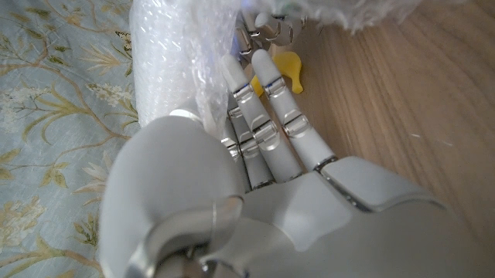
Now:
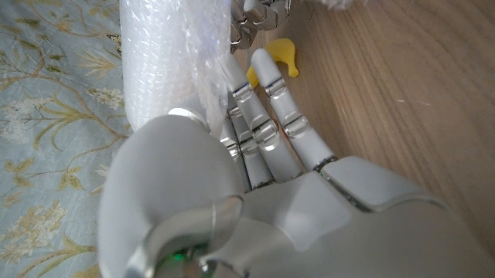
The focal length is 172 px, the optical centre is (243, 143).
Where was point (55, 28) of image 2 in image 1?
[64, 20]
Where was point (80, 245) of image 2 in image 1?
[54, 248]
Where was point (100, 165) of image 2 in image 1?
[89, 163]
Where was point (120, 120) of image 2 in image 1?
[117, 118]
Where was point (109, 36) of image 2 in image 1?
[117, 33]
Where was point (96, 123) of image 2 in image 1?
[91, 118]
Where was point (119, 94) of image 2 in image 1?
[120, 91]
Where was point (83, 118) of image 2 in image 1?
[79, 113]
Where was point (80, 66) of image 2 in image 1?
[84, 60]
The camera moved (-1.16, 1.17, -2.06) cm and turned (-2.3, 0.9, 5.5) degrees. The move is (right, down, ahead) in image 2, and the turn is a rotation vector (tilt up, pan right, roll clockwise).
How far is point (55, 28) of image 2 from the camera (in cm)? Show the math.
Match in image 1: (64, 20)
Lens distortion: small, but non-square pixels can throw off triangulation
Depth: about 52.2 cm
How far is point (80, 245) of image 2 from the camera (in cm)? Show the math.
Match in image 1: (54, 248)
Lens distortion: small, but non-square pixels can throw off triangulation
Depth: about 32.9 cm
